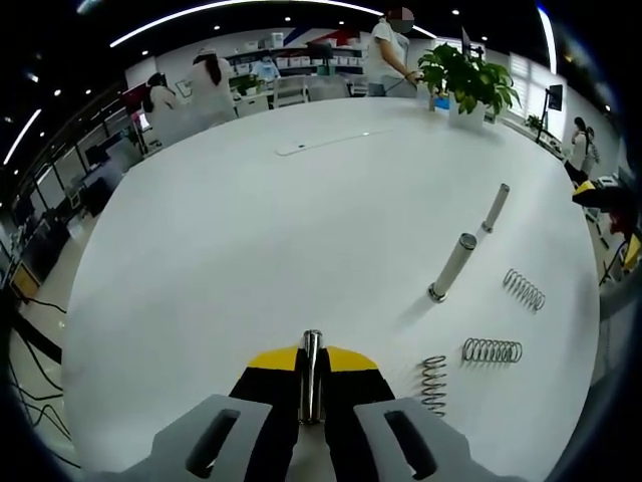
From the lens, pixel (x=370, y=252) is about eighteen centimetres away.
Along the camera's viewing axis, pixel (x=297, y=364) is eight centimetres out.
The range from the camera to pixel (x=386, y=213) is twenty-one centimetres.
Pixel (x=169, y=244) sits twenty-one centimetres from the camera.
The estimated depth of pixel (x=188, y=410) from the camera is nine centimetres.
